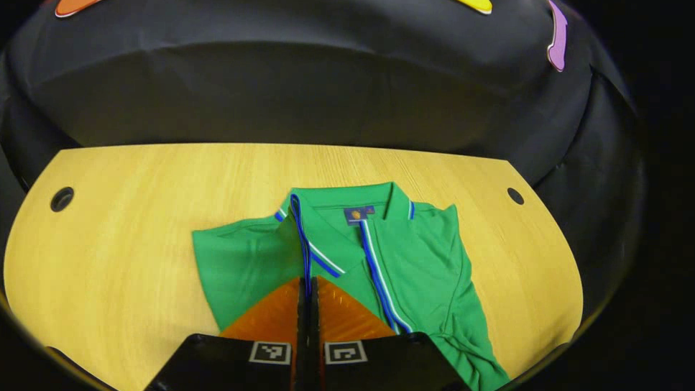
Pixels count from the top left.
What is the true 3D distance from the spot at pixel (398, 183) to the spot at pixel (357, 29)?
=> 249 millimeters.
What depth would a depth sensor at the camera report for the spot at pixel (479, 278)?
=> 227 millimeters.
Checking: how far is the spot at pixel (463, 172) from my camera right now?
=> 400 millimeters.
how far apart the spot at pixel (334, 214) and the spot at pixel (481, 185)
=> 304 millimeters.
What's the distance to the spot at pixel (357, 29) from the camera position?
=> 218 millimeters.
Please tell me the depth of the spot at pixel (253, 182) as seen from the camera.
=> 267 millimeters.
So how far away from us is the spot at pixel (481, 185) in this picture?
=> 386 millimeters.
How far does the spot at pixel (334, 214) lie from the point of view of this shot?
=> 261 millimeters.
